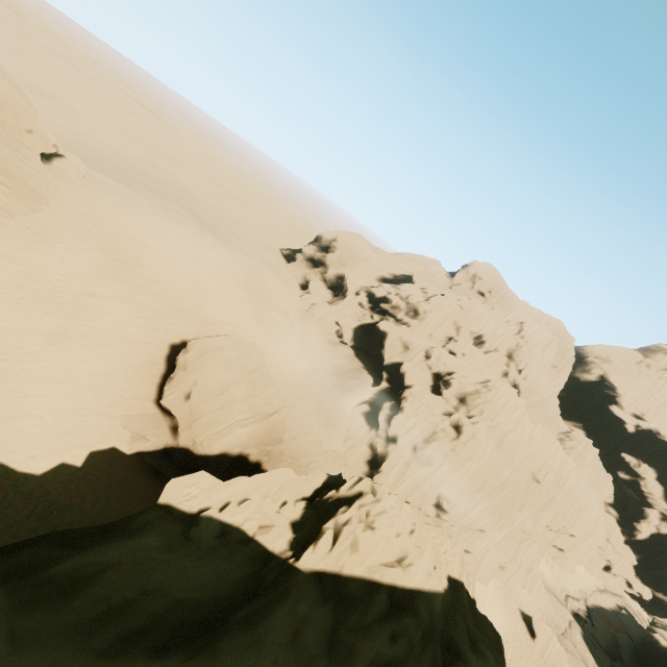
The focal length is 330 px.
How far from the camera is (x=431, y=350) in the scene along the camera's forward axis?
4878 cm

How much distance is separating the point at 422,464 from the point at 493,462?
286 inches

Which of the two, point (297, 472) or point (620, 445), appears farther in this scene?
point (620, 445)

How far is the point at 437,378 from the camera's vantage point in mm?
45469

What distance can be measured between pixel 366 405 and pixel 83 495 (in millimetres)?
28686

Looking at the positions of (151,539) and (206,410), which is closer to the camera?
(151,539)

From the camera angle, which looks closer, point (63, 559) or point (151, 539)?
point (63, 559)

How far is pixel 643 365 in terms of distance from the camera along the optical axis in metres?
66.5

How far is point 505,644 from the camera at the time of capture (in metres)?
30.9

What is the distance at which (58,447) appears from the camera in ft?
56.4

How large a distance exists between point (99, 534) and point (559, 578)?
5841cm

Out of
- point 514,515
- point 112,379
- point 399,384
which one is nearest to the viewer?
point 112,379

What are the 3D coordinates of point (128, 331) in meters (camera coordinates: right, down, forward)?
(-14.75, -0.11, 24.02)

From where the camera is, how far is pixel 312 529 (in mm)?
13195

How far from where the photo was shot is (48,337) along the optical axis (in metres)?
19.7

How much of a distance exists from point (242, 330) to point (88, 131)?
7439 cm

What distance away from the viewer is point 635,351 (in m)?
69.3

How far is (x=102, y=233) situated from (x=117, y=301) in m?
7.76

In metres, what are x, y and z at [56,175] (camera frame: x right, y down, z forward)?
(-25.15, -14.35, 30.31)

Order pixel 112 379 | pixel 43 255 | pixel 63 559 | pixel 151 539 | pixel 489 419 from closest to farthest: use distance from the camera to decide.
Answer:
pixel 63 559, pixel 151 539, pixel 112 379, pixel 43 255, pixel 489 419

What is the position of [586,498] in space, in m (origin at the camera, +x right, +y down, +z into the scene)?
(36.11, 23.60, 47.66)

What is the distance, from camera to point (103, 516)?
16.7m

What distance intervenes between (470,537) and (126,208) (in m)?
46.1
